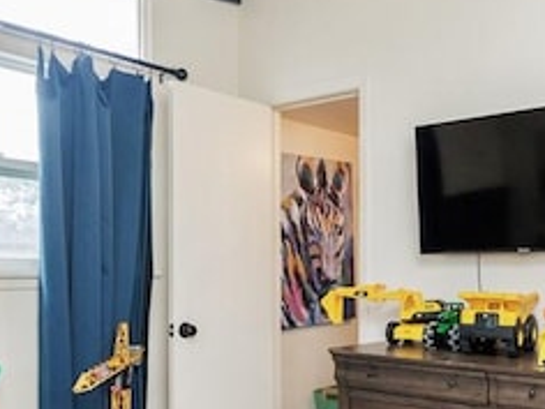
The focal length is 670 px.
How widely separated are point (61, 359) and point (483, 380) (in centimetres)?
171

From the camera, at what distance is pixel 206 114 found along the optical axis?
336 cm

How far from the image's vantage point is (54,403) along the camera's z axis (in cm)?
282

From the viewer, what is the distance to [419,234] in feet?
9.43

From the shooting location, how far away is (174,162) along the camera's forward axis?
3215 millimetres

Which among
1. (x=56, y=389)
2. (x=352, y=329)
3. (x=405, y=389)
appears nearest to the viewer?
(x=405, y=389)

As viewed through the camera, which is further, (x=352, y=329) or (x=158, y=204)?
(x=352, y=329)

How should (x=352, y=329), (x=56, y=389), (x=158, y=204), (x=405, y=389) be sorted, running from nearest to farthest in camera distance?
1. (x=405, y=389)
2. (x=56, y=389)
3. (x=158, y=204)
4. (x=352, y=329)

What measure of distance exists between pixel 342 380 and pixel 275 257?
120 centimetres

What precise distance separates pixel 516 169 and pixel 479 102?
0.38 meters

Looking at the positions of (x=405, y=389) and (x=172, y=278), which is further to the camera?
(x=172, y=278)

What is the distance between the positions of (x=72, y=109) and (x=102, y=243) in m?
0.57

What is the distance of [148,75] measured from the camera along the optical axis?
3399 mm

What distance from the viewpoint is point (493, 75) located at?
2690mm

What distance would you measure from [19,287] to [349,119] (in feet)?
7.02

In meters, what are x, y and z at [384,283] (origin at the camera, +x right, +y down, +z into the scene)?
(0.52, 0.36, 3.01)

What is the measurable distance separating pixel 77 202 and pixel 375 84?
1399mm

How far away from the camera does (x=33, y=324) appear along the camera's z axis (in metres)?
2.92

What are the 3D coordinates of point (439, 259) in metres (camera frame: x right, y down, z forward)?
(0.73, 0.24, 2.80)

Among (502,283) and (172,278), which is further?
(172,278)

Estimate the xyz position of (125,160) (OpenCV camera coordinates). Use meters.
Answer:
(-0.63, -0.18, 3.18)

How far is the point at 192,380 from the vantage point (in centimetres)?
319

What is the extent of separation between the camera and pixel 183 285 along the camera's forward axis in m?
3.20
